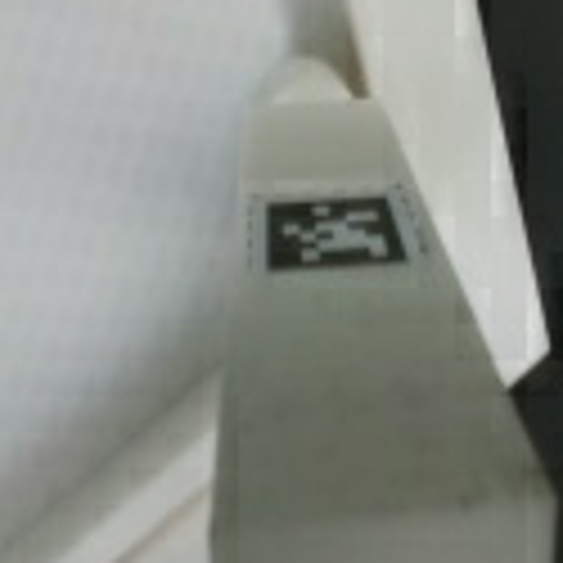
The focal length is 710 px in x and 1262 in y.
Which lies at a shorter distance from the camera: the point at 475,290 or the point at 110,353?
point at 475,290
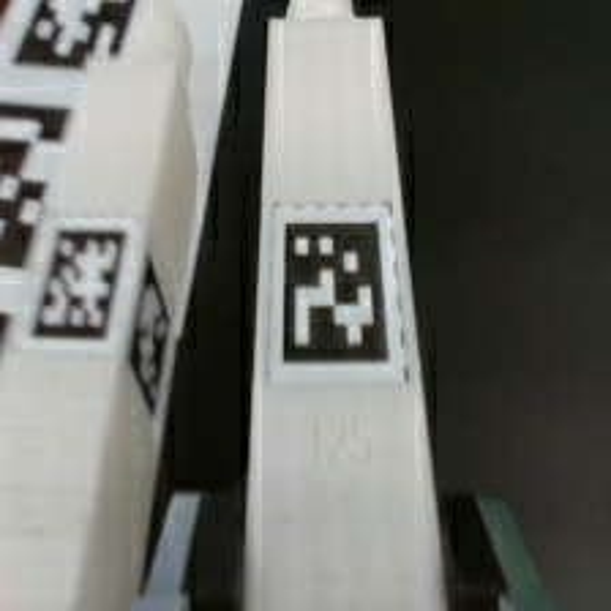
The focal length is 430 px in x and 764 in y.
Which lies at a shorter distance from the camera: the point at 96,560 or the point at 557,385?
point at 96,560
